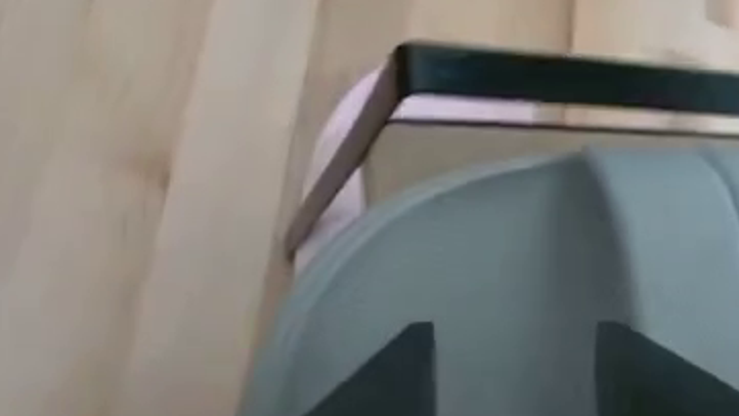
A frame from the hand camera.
Query: What's the z-distance of the spot at <1, 154> from the camera? A rough figure will do. Don't use digits.
Result: Twenty-eight centimetres.
Query: Kindly provide the distance between the spot at <1, 154> and the spot at <404, 109>. A rough figure will do. Don't use digits.
Result: Twenty-one centimetres.
Query: Which has more distance from the camera: the spot at <316, 25> or the spot at <138, 404>?
Result: The spot at <316, 25>.
Query: how far apart the spot at <316, 25> and the spot at <400, 298>
A rough figure will do. Don't use digits.
Result: Twenty-three centimetres.
